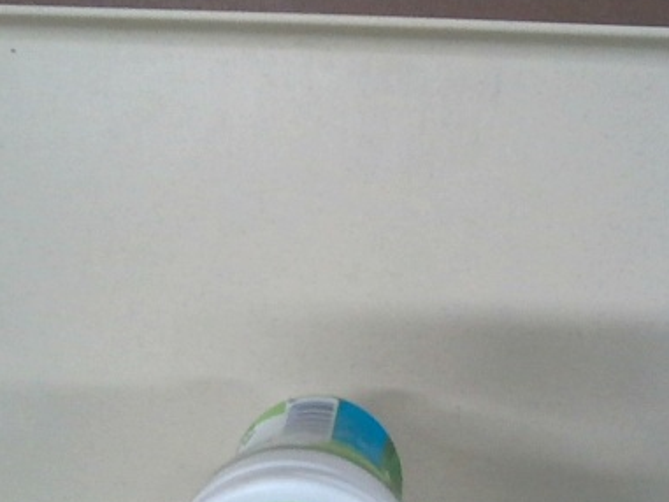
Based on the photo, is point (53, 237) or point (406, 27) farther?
point (53, 237)

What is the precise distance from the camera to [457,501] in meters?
0.258

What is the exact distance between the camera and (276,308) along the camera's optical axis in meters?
0.259

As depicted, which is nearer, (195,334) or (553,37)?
(553,37)

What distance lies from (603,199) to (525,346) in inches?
2.38

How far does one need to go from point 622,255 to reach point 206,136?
0.522 ft

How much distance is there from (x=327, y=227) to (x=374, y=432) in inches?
3.69

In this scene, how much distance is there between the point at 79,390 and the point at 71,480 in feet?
0.127

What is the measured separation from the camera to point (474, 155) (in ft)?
0.813

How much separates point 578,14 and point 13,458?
27.7 cm

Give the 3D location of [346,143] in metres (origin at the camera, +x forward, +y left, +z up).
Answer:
(0.252, -0.005, 0.039)

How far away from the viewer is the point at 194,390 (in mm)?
264

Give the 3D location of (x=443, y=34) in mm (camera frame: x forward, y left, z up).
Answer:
(245, -39, 77)

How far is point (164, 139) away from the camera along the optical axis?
257 millimetres

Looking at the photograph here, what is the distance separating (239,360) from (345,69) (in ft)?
0.381

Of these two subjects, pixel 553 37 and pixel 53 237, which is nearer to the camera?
pixel 553 37

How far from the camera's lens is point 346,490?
123 millimetres

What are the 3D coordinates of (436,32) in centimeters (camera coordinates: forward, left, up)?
(24.5, -3.6, 7.7)

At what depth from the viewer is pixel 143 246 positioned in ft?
0.858

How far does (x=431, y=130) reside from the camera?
249 millimetres

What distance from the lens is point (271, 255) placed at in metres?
0.257
